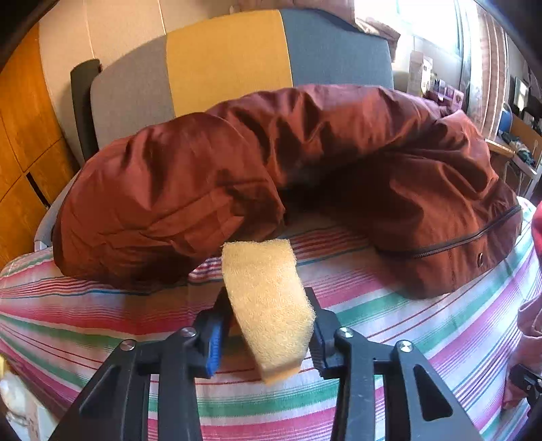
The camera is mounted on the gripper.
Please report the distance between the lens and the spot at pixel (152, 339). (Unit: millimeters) 127
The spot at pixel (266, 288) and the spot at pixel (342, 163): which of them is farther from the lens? spot at pixel (342, 163)
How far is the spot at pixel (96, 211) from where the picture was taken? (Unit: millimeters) 92
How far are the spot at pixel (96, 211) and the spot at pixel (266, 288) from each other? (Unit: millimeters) 107
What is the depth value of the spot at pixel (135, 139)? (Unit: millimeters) 102
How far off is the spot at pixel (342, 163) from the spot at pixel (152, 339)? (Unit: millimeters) 199
